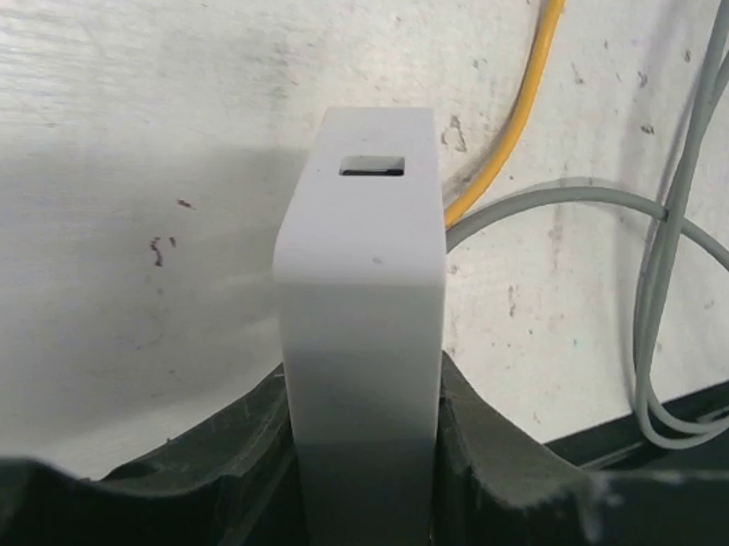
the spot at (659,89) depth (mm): 285
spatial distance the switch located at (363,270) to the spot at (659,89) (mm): 270
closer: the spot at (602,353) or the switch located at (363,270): switch located at (363,270)
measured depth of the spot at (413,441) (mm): 91
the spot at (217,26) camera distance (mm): 174
